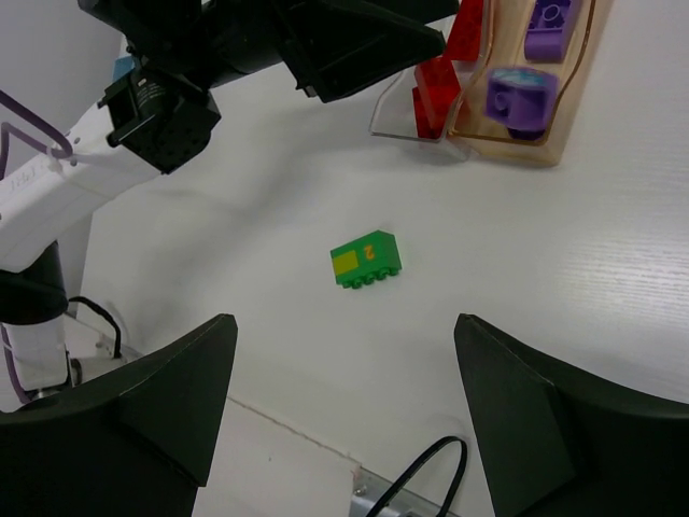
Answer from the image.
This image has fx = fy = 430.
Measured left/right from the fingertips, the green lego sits 22 mm right.
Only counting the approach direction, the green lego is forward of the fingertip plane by 200 mm.
